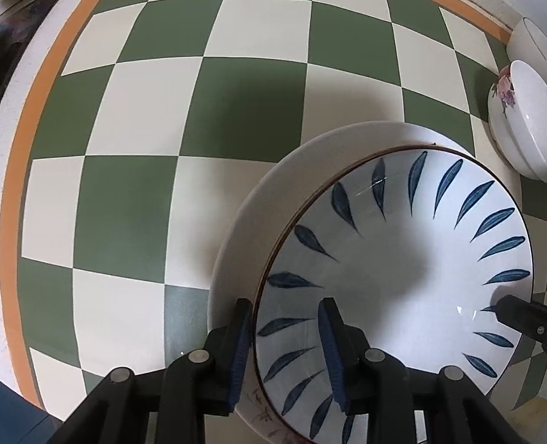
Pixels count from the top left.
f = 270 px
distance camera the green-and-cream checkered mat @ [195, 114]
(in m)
approximately 0.149 m
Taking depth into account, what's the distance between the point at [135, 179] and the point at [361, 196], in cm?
approximately 12.7 cm
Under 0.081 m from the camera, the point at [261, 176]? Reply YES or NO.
NO
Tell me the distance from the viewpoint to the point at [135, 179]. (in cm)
approximately 14.4 cm
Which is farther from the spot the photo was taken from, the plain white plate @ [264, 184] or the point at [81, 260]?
the point at [81, 260]
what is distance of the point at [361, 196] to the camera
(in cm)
approximately 12.3 cm
